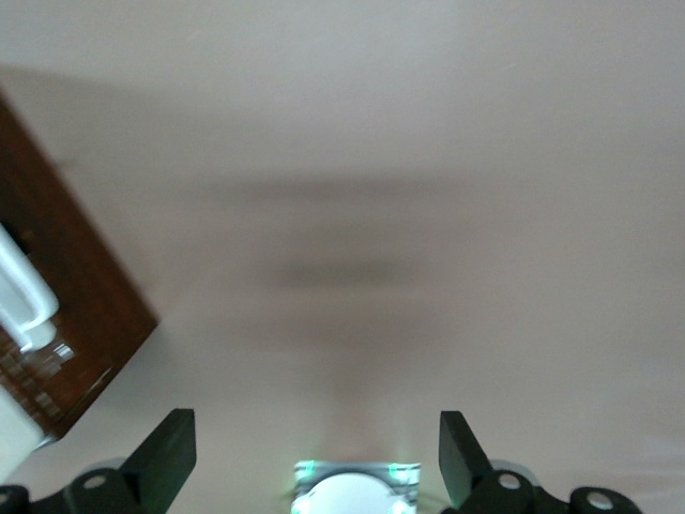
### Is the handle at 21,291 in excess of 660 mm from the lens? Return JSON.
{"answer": false}

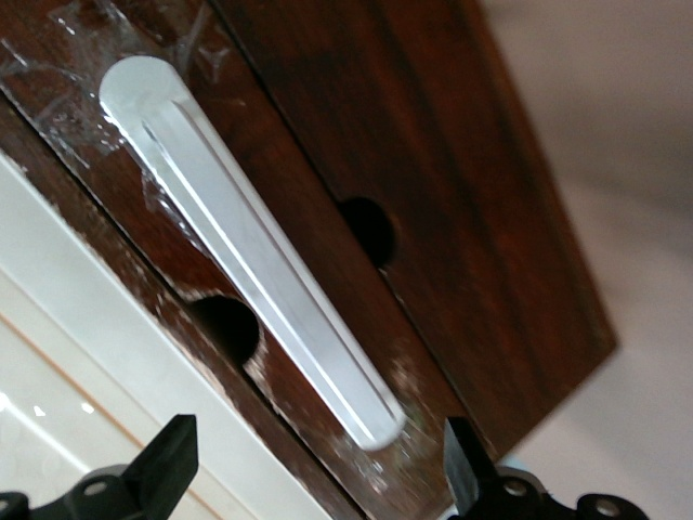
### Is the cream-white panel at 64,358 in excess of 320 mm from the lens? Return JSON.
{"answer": false}

